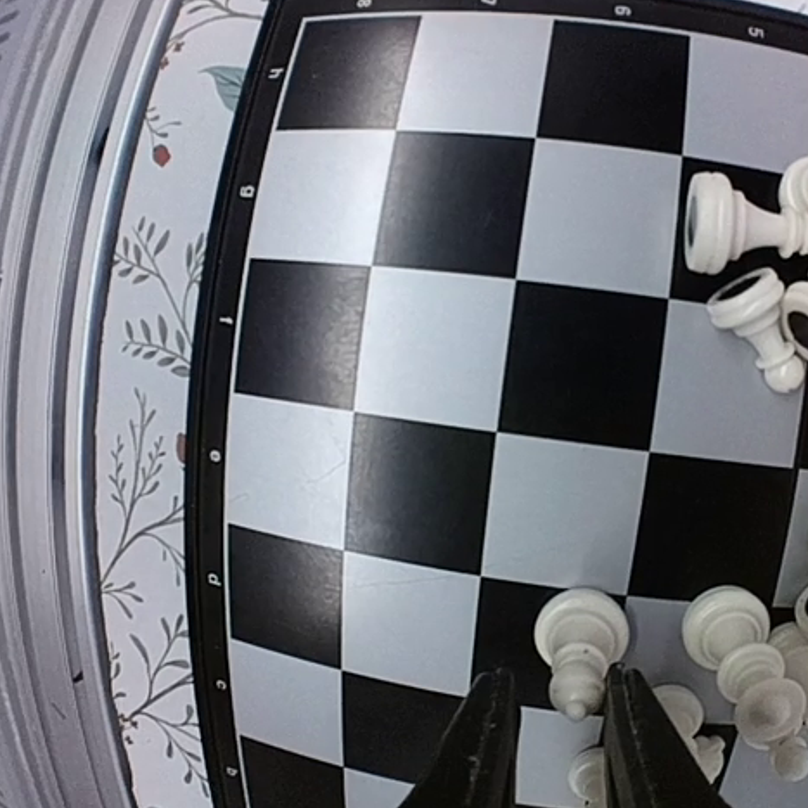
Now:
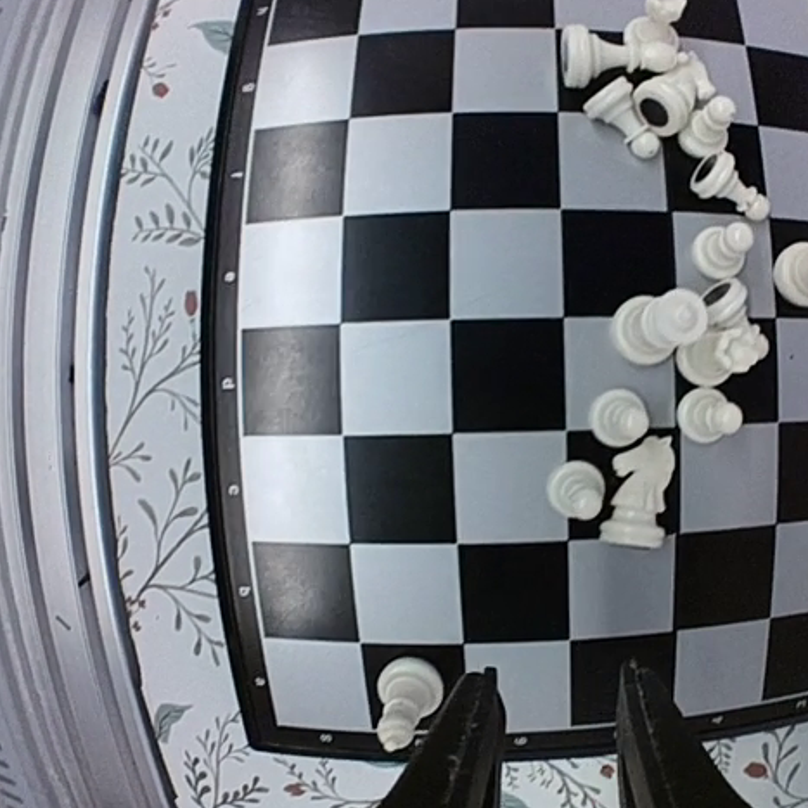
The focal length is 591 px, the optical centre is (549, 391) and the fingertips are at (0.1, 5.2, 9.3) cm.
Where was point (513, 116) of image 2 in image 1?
[602, 297]
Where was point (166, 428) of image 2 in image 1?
[158, 576]
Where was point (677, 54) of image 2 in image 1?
out of view
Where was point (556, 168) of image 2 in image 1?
[653, 389]
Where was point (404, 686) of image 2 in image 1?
out of view
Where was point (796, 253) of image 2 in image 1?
out of view
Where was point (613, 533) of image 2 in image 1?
out of view
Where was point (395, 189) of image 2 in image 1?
[425, 385]
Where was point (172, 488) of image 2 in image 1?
[164, 637]
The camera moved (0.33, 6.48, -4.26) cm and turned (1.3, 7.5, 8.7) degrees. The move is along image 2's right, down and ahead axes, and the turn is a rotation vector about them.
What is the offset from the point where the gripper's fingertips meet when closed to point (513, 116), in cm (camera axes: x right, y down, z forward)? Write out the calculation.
Same point in image 1: (602, 297)
Lens distortion: too large to triangulate
Depth ≈ 16.1 cm
Right of the camera ≈ -1.1 cm
Down from the camera ≈ -8.1 cm
Offset = (right, down, depth) − fingertips = (-1.1, -8.1, 16.1) − (0.1, 5.2, 9.3) = (-1.2, -13.3, 6.8) cm
Between the fingers? no
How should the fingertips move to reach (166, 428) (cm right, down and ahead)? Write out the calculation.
Same point in image 1: (158, 576)
Lens distortion: too large to triangulate
Depth ≈ 16.9 cm
Right of the camera ≈ -12.8 cm
Down from the camera ≈ 1.2 cm
Offset = (right, down, depth) − fingertips = (-12.8, 1.2, 16.9) − (0.1, 5.2, 9.3) = (-12.9, -4.0, 7.6) cm
Between the fingers? no
